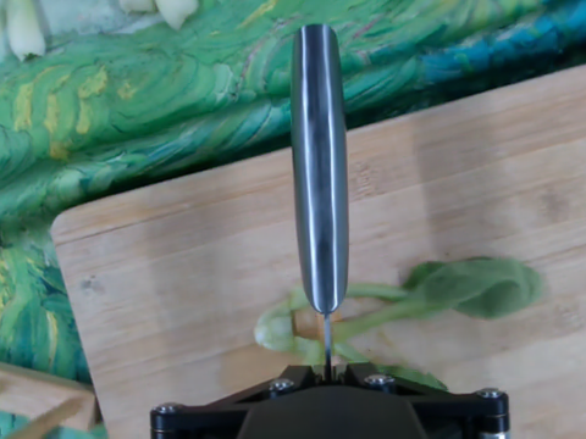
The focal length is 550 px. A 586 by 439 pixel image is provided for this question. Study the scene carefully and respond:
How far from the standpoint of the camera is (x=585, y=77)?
290mm

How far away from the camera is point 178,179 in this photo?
0.992 feet

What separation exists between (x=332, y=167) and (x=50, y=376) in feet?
0.771

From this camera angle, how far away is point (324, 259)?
16.8cm

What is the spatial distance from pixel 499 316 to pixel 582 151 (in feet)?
0.326

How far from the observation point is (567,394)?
283 mm

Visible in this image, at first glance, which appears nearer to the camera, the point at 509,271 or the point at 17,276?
the point at 509,271

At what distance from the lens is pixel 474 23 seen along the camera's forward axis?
31.5 cm

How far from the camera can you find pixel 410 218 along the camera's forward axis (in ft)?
0.958

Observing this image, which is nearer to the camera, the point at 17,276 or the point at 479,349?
the point at 479,349

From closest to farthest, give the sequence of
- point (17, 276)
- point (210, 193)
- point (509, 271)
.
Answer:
point (509, 271) → point (210, 193) → point (17, 276)

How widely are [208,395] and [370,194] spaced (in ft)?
0.451

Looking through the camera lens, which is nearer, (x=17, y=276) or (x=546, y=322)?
(x=546, y=322)

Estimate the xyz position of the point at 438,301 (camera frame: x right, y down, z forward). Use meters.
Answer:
(0.076, 0.043, 0.282)

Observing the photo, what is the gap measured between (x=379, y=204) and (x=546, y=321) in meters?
0.109

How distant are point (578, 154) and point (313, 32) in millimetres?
194

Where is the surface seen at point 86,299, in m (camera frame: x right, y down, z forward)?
(-0.110, 0.043, 0.303)

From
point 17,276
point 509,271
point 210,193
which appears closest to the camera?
point 509,271

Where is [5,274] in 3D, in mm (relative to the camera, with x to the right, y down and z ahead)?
(-161, 31, 324)

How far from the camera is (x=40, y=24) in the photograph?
1.098 feet

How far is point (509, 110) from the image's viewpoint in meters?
0.292

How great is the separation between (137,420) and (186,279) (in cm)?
7.9

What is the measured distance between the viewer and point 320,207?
16.5 centimetres
